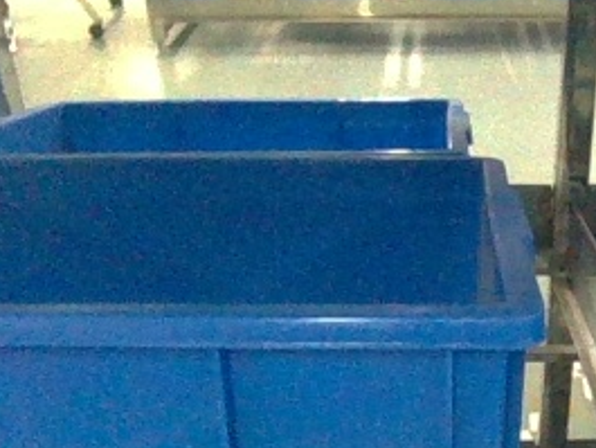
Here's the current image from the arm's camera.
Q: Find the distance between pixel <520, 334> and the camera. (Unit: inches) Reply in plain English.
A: It's 14 inches away.
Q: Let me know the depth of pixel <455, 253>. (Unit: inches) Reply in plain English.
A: Pixel <455, 253> sits about 27 inches away.
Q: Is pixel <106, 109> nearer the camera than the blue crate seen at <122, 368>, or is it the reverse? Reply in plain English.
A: the blue crate seen at <122, 368>
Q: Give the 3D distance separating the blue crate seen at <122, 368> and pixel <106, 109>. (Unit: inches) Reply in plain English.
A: 28 inches
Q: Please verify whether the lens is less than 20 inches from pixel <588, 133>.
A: no
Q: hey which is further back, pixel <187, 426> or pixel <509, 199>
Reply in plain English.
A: The farther one is pixel <509, 199>.
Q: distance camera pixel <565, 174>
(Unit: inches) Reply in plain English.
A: Somewhere near 40 inches.
